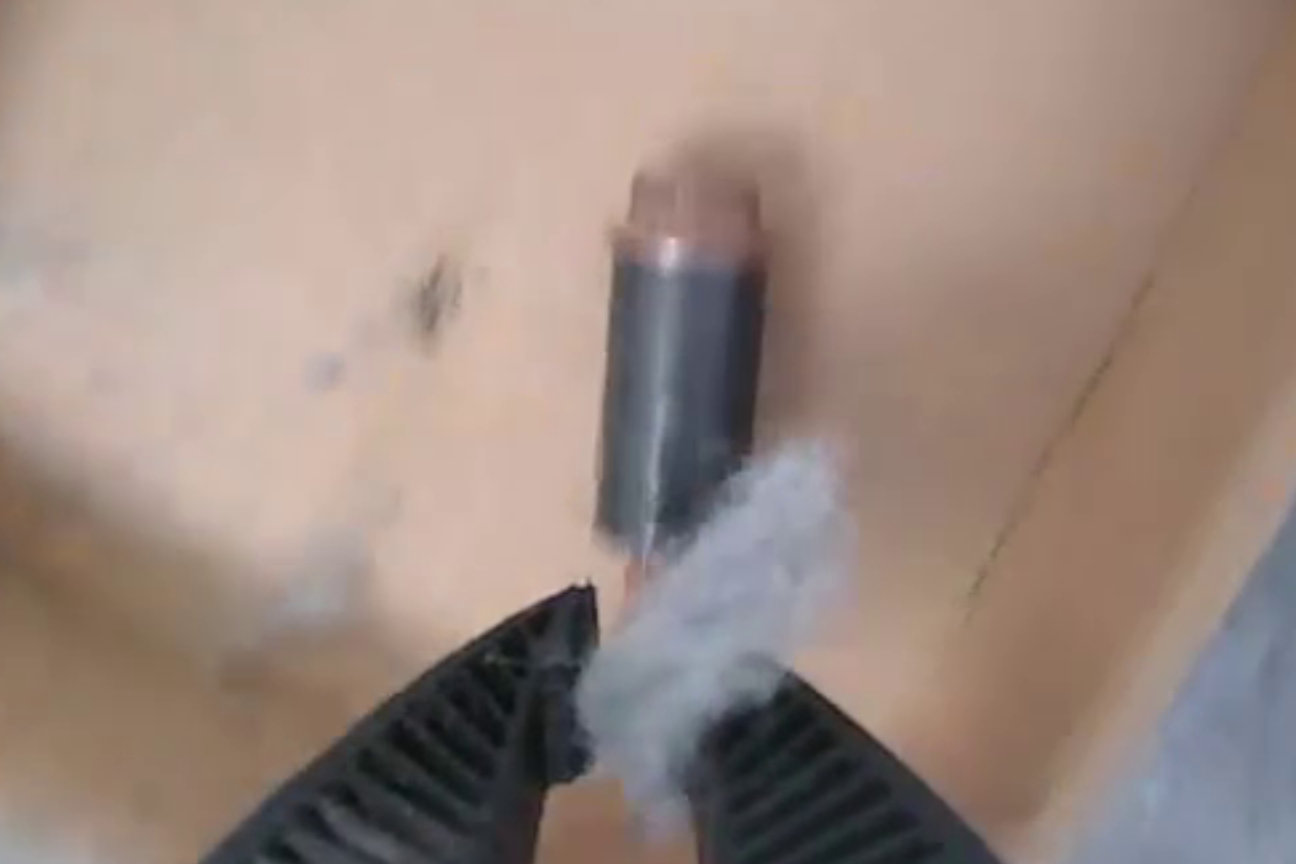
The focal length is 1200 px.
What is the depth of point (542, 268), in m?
0.15
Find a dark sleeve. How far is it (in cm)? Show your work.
Position in the image: (681, 388)
Endpoints: (604, 404), (753, 416)
Apparent size = sqrt((753 - 604)^2 + (416 - 404)^2) = 149 px
True size: about 1.9 cm
Depth = focal length * true size / apparent size = 1200 * 1.9 / 149 = 15.3 cm
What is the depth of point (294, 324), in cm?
15.3
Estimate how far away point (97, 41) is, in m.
0.15
